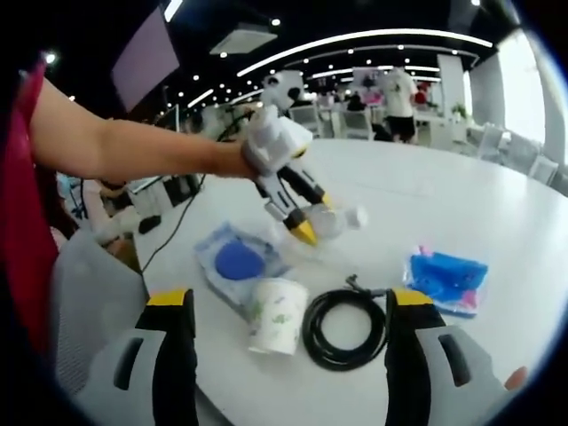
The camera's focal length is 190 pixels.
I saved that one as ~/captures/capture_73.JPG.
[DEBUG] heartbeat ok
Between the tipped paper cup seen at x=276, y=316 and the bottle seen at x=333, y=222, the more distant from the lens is the bottle.
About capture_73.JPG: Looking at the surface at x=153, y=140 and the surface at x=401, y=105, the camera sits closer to the surface at x=153, y=140.
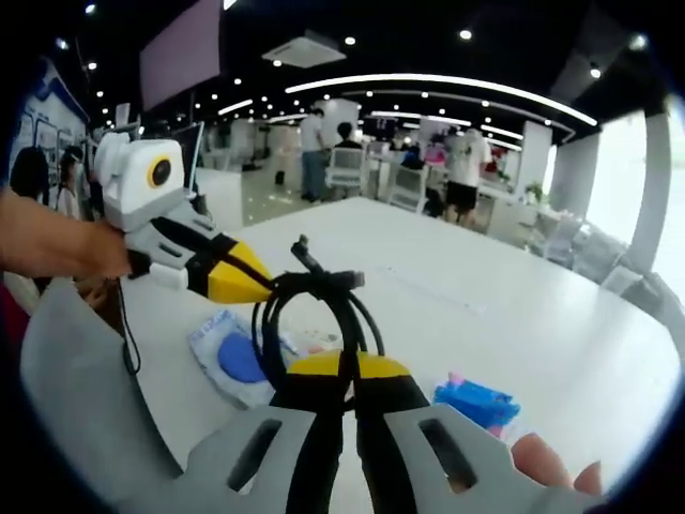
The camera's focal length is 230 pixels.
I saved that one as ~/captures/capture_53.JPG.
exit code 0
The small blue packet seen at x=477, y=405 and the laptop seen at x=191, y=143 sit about 96.8 cm from each other.
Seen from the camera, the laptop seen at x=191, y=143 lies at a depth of 57.1 cm.
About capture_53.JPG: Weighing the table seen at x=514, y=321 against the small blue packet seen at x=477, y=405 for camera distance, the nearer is the small blue packet.
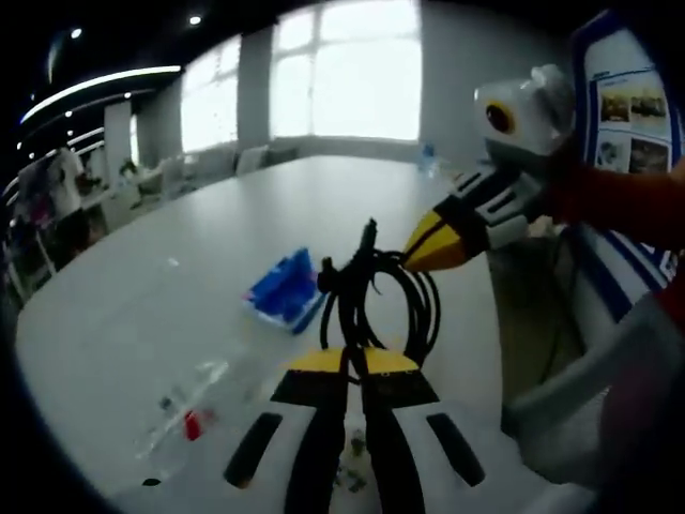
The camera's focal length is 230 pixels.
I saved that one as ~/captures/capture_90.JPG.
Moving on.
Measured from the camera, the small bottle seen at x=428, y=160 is 128.8 cm away.
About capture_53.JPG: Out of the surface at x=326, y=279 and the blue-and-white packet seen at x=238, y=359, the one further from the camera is the blue-and-white packet seen at x=238, y=359.
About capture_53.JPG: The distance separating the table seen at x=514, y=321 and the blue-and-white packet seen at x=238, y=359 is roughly 56.1 cm.
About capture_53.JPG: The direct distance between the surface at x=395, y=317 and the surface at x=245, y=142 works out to 571.9 cm.
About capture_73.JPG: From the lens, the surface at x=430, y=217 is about 32.6 cm away.
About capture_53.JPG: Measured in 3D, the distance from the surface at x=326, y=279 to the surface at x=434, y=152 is 339.3 cm.
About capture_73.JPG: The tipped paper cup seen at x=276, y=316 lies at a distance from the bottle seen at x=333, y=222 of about 14.6 cm.
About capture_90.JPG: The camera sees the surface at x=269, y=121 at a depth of 232.3 cm.
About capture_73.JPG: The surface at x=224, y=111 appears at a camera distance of 485.5 cm.
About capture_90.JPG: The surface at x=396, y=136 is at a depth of 198.5 cm.
